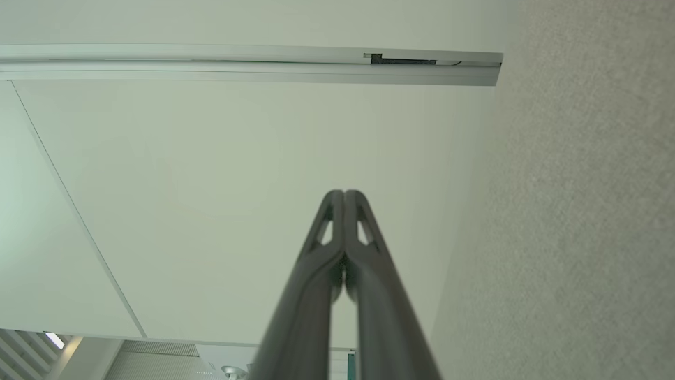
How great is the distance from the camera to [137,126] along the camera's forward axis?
75.9 centimetres

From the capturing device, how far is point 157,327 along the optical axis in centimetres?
124.6

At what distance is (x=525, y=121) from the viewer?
28.7 centimetres

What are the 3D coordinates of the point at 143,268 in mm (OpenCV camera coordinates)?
(-586, 236, 1052)

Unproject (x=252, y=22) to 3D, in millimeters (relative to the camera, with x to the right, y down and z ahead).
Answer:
(-155, -305, 616)

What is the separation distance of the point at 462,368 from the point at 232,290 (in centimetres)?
83.0

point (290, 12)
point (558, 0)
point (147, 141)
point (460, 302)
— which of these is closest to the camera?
point (558, 0)

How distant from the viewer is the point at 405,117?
2.313 ft

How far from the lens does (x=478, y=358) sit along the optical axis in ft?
1.218

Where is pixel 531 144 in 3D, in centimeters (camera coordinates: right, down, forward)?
(15.8, -3.8, 27.4)

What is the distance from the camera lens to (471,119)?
27.45 inches

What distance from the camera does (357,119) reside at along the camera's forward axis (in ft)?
2.350

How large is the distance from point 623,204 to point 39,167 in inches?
43.92

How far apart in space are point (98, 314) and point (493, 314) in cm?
135.6

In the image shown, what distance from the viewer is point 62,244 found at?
100.5 centimetres

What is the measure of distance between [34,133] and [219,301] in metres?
0.678

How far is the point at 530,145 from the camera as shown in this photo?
0.274 meters

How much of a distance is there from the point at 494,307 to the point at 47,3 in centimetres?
87.3

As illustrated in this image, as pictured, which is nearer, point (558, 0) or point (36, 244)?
point (558, 0)

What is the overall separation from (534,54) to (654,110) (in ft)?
0.468

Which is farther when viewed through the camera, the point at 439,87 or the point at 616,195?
the point at 439,87

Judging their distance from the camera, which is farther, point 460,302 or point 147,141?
point 147,141

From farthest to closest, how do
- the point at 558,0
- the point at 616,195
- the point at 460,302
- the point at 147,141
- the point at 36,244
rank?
the point at 36,244 > the point at 147,141 > the point at 460,302 > the point at 558,0 > the point at 616,195
